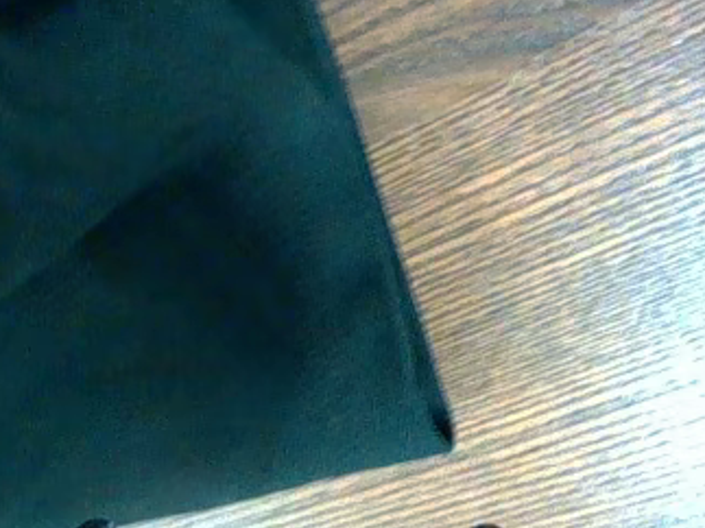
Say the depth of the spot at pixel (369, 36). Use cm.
15 centimeters.
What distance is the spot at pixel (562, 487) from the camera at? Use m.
0.16 meters.
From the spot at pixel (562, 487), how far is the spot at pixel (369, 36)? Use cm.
11 centimeters.
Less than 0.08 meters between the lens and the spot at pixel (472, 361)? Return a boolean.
False
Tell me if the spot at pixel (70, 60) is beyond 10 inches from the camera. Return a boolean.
False
